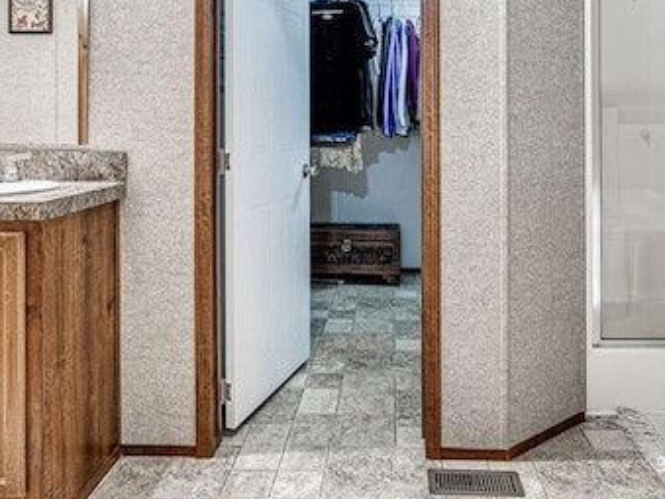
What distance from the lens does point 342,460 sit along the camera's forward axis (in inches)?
108

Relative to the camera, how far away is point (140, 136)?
2617 mm

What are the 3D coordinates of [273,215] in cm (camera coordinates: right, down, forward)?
(-26, -15, 331)

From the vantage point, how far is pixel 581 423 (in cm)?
309

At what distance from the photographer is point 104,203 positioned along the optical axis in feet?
8.21

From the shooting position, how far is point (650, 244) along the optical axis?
321 cm

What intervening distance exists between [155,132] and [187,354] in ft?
2.56

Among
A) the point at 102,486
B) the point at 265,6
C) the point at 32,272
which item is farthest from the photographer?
the point at 265,6

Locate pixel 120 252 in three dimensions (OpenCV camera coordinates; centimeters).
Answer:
(-74, 1, 266)

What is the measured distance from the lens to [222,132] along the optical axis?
111 inches

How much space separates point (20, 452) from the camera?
6.83 feet

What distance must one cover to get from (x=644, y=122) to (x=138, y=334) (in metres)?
2.15

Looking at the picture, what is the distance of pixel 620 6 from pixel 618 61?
0.22 metres

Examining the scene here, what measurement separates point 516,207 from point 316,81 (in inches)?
117

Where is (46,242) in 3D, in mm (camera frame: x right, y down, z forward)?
(-771, -20, 2035)

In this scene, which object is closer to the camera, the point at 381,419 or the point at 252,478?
the point at 252,478

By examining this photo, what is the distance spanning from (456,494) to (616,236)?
1.32 m

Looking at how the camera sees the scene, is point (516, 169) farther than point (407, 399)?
No

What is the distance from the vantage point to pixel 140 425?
107 inches

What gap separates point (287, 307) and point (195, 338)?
87cm

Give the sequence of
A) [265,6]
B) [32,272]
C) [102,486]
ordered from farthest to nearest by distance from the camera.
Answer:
[265,6]
[102,486]
[32,272]

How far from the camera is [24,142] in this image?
260 centimetres

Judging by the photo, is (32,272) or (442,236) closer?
(32,272)
